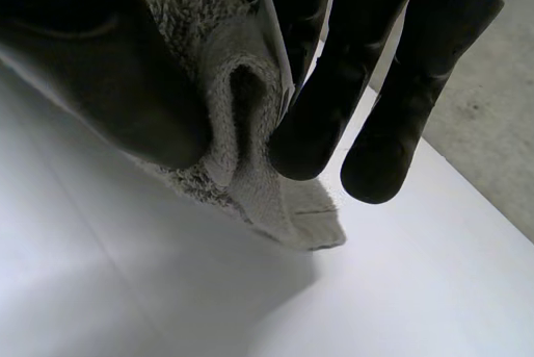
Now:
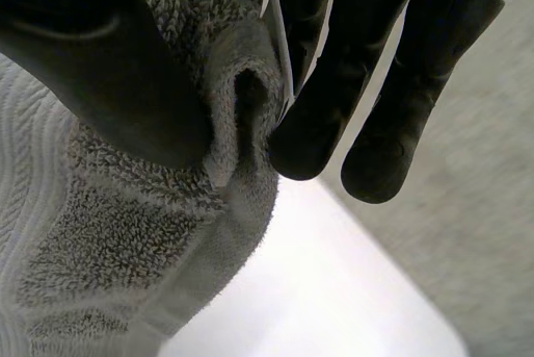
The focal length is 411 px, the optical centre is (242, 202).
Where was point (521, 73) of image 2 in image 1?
out of view
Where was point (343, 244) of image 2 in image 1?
[506, 249]
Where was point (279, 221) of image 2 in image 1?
[430, 214]
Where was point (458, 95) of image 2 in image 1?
out of view
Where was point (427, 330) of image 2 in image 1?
out of view
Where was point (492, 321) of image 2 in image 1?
out of view
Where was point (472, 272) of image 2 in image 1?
out of view
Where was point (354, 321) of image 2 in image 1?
out of view
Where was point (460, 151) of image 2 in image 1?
out of view
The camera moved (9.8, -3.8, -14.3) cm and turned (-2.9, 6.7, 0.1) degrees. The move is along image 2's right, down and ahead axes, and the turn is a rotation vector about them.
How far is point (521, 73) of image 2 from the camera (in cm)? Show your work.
Match in image 1: out of view, so can't triangulate
Depth ≈ 55.0 cm
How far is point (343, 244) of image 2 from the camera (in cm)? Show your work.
Match in image 1: (506, 249)
Lens distortion: small
Corrected for the turn = (506, 249) rotated by (2.9, -6.7, -0.1) degrees = (442, 225)
Disparity in x = 442 - 343 = 99 px
Pixels from centre = 442 - 242 = 200 px
Depth = (focal length · move right - pixels from centre · move ahead) / disparity = (411 · 9.8 - 200 · (-14.3)) / 99 = (4027.8 - (-2860)) / 99 = 6887.8 / 99 = 69.6 cm
